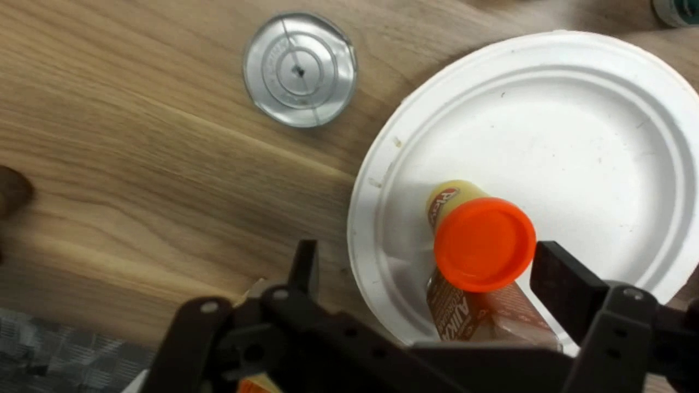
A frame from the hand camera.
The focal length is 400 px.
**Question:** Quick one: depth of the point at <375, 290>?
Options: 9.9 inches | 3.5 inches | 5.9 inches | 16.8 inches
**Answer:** 9.9 inches

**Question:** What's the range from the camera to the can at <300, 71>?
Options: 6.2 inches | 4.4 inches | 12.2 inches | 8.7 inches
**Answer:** 6.2 inches

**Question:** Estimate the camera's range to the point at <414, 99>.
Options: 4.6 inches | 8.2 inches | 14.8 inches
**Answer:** 8.2 inches

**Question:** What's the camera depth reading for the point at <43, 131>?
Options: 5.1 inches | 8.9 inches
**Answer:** 8.9 inches

